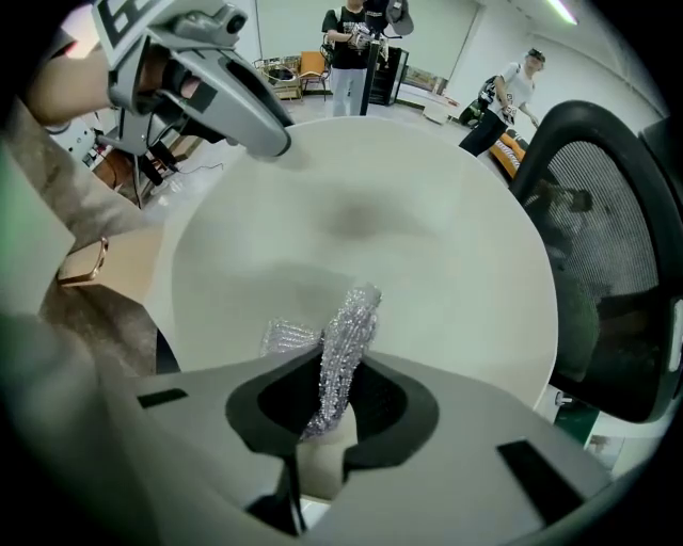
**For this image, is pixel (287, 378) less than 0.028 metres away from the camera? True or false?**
False.

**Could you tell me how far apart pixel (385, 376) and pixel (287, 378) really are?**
About 0.047 metres apart.

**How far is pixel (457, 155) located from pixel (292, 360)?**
Roughly 0.240 metres.

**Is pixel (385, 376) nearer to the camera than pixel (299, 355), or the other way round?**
Pixel (385, 376) is nearer the lens.

